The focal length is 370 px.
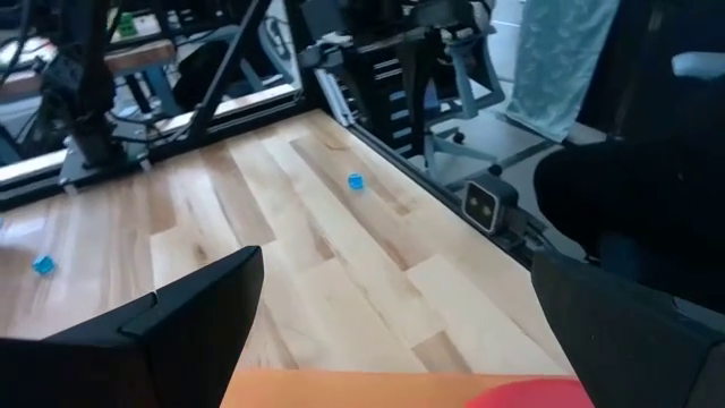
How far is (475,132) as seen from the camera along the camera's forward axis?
2.713 m

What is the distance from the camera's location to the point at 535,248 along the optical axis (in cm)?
35.5

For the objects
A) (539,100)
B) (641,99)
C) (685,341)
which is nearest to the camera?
(685,341)

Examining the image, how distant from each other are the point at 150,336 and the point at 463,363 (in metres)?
0.275

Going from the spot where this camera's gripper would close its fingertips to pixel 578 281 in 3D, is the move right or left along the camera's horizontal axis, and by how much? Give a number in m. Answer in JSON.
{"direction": "right", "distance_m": 0.040}

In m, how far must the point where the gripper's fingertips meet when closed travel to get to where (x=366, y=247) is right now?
0.301

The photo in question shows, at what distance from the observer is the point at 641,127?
209.6 cm

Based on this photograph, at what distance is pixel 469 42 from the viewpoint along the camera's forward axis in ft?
4.579

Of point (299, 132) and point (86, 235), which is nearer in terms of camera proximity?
point (86, 235)

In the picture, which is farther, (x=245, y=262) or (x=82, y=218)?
(x=82, y=218)

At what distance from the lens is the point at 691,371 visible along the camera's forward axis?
0.199 ft

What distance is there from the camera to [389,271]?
377 millimetres

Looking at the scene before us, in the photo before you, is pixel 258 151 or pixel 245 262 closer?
pixel 245 262

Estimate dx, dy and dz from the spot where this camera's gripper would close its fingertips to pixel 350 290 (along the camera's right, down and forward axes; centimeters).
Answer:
(-2.4, 6.4, 25.4)

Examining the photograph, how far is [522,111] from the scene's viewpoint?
2.691 m

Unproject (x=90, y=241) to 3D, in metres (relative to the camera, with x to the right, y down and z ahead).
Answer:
(-0.369, 0.047, 0.487)

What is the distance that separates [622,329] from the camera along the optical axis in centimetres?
7.4

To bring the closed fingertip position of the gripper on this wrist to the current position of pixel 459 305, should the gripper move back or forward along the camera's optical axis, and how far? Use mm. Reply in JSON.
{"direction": "forward", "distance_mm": 224}

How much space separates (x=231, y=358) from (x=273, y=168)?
514mm

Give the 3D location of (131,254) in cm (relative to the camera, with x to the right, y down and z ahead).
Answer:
(-29.0, 5.9, 45.3)

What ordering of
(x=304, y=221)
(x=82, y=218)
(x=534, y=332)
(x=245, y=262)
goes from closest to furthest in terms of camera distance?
(x=245, y=262) → (x=534, y=332) → (x=304, y=221) → (x=82, y=218)

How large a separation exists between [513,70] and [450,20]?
2640 millimetres

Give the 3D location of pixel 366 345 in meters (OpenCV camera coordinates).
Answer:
(0.001, 0.118, 0.313)

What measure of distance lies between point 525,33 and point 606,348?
2.776m

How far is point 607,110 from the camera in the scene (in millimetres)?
2209

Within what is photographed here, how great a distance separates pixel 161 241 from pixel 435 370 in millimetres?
372

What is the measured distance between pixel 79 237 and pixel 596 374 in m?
0.607
